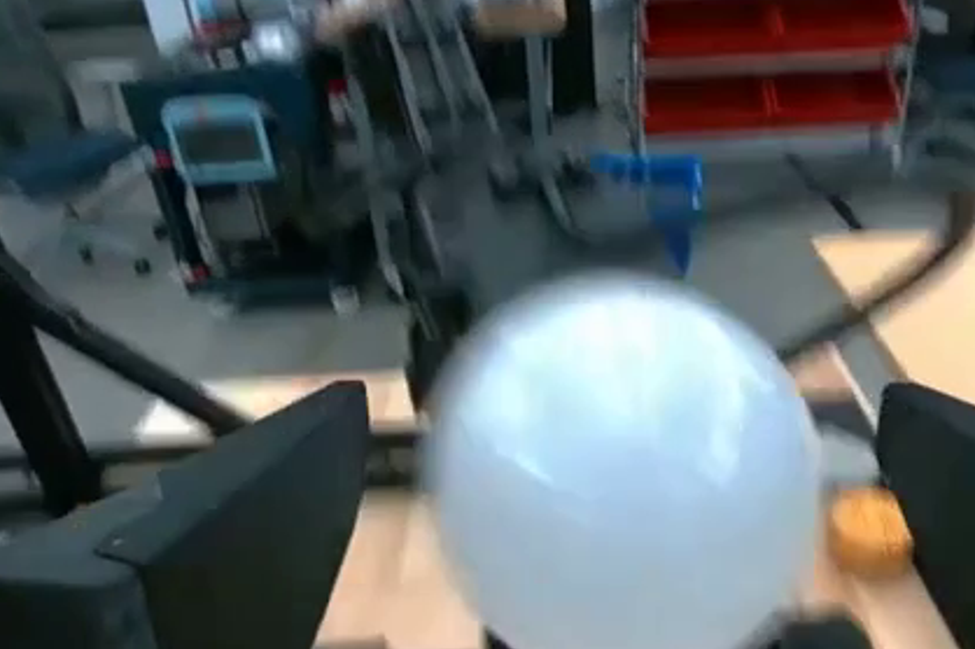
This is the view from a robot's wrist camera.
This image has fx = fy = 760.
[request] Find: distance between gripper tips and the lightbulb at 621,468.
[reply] 9 mm
